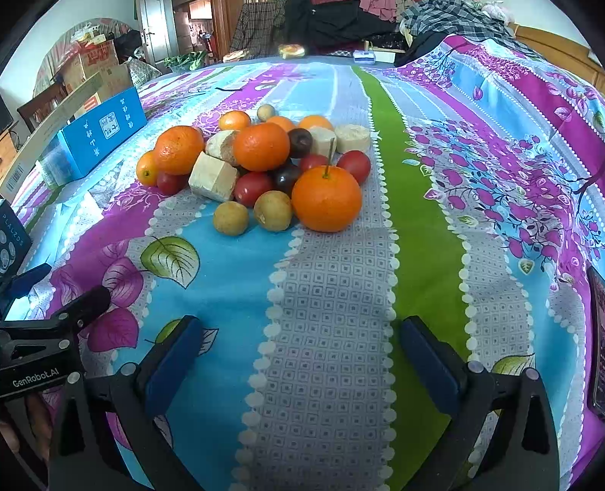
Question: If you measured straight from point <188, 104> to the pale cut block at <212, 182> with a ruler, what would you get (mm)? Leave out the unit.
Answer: 341

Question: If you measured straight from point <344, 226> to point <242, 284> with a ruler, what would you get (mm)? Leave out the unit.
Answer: 65

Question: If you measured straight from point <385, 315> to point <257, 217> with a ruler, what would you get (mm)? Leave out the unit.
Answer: 91

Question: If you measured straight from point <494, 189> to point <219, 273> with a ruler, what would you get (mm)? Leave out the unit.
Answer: 254

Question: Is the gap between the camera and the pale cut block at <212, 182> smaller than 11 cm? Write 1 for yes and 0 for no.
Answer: 0

